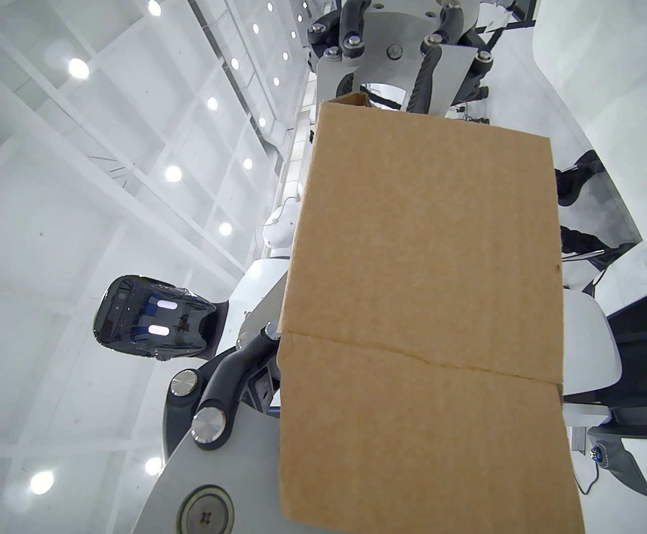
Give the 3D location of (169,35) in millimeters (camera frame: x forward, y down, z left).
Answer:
(4298, -4206, 2582)

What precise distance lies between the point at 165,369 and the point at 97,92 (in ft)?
15.54

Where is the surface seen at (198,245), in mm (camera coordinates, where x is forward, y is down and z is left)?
(5162, -256, 2322)

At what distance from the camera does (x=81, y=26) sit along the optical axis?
312.8 centimetres

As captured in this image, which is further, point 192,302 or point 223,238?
point 223,238

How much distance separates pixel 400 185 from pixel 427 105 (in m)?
0.05

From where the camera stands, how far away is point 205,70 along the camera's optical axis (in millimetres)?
5095

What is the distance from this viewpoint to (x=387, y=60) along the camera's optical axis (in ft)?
0.40

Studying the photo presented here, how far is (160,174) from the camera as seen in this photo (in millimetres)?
4501

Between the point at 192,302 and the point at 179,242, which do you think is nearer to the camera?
the point at 192,302

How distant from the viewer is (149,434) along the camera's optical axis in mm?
4195

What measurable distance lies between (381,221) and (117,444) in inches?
232.95

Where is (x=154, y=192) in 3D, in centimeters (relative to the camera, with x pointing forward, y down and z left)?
(432.3, -117.0, 274.2)

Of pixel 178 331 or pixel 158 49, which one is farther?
pixel 158 49

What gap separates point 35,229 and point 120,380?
2685 millimetres

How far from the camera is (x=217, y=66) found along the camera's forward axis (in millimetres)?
5321

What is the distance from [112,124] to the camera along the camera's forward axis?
3.79 metres

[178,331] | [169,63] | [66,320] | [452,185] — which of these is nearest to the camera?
[452,185]

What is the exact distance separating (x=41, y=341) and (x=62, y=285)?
0.83m

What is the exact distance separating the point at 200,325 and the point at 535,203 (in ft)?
1.82

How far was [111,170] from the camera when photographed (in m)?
3.85

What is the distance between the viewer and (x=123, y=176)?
3.99 metres

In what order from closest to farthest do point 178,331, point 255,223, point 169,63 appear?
point 178,331 → point 169,63 → point 255,223
